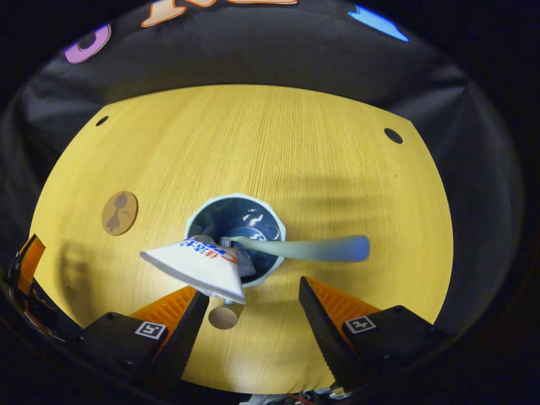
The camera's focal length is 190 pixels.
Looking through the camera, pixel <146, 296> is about 7.0 in away.
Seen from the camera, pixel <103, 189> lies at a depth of 9.5 in.
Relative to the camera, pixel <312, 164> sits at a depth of 11.1 in.
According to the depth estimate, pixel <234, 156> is 11.1 in from the camera.
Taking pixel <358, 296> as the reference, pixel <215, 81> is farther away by 7.2 in.
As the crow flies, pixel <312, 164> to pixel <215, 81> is 15.5 in.
